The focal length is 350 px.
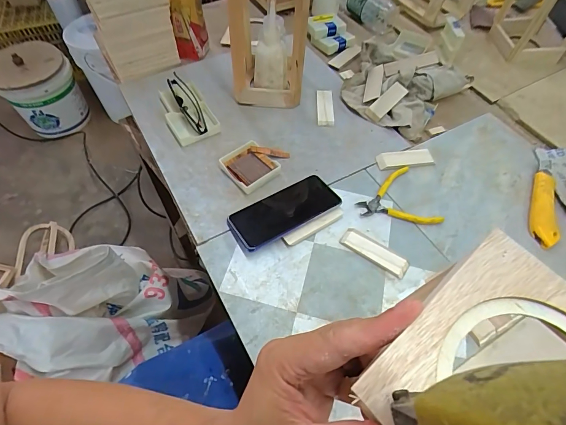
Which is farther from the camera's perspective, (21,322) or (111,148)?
(111,148)

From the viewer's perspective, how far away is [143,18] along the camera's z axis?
2.014 ft

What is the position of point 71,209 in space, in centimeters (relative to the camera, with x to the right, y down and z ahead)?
(-84.2, -1.3, 137.8)

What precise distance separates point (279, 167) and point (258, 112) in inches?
6.29

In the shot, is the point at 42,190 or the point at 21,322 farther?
the point at 42,190

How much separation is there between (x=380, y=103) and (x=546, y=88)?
0.369 m

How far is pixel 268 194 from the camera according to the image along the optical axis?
53.3cm

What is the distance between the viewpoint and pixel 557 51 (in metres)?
0.706

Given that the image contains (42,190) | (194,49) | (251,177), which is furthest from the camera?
(42,190)

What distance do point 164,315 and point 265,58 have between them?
0.648 metres

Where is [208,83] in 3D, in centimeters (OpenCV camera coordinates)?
(-14.4, -25.0, 67.0)

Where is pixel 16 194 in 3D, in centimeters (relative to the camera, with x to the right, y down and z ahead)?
(-108.2, -7.1, 140.6)

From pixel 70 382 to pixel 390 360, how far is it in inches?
11.38

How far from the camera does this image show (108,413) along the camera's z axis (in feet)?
0.891

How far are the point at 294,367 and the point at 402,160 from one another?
0.460 m

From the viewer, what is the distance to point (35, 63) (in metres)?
1.370

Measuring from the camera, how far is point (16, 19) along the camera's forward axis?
5.068 ft

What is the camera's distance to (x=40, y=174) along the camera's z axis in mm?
1452

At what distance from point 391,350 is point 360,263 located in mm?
312

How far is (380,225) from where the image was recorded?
51.5 centimetres

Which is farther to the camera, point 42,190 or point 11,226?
point 42,190

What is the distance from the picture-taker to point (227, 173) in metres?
0.559

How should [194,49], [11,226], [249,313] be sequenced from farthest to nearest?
[11,226] → [194,49] → [249,313]
